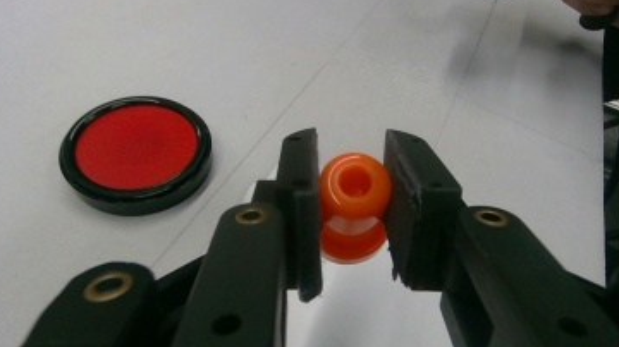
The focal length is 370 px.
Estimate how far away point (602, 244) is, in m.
0.210
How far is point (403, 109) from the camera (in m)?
0.248
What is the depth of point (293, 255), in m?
0.082
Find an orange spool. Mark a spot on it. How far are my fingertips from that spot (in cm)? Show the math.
Where the fingertips would meet: at (341, 181), depth ≈ 10.8 cm
Orange spool: at (353, 177), depth ≈ 10.2 cm
Forward = object depth - fingertip depth = 10.2 - 10.8 = -0.6 cm
Right of the fingertips ≈ 0.3 cm
Down from the fingertips ≈ -0.1 cm
Distance = sqrt(forward^2 + right^2 + down^2) = sqrt((-0.6)^2 + 0.3^2 + (-0.1)^2) = 0.7 cm
